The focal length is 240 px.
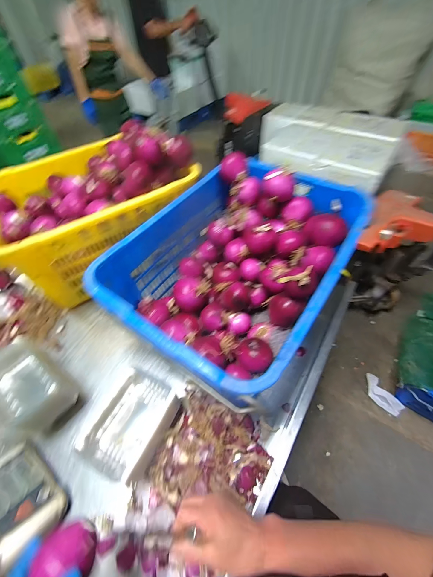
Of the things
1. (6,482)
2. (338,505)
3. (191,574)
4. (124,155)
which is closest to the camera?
(191,574)

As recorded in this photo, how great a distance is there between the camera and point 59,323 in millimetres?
740

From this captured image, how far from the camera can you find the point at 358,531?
29.9 cm

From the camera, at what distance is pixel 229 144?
230.1 centimetres

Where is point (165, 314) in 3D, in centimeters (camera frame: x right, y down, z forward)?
(-13.2, 6.9, 60.6)

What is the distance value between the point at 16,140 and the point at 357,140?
2.447m

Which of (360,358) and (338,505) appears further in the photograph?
(360,358)

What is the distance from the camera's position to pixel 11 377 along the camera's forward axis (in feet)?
1.825

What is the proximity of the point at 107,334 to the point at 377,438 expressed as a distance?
1.418m

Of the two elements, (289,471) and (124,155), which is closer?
(124,155)

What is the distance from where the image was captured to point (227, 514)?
0.297m

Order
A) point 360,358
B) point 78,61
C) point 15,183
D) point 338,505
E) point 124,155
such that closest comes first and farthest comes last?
point 124,155 → point 15,183 → point 338,505 → point 360,358 → point 78,61

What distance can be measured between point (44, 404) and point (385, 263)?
1651 mm

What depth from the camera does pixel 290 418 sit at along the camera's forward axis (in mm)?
552

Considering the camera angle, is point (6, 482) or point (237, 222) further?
point (237, 222)

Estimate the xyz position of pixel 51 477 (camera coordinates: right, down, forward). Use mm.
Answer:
(-344, 395, 477)

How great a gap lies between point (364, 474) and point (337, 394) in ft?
1.172

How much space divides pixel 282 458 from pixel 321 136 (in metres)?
2.148

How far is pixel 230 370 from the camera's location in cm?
55.3

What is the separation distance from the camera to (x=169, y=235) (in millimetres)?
670

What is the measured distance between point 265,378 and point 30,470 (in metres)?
0.541

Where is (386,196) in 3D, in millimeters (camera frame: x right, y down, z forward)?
(791, -427, 1125)

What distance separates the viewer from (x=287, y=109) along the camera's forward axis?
2204 mm
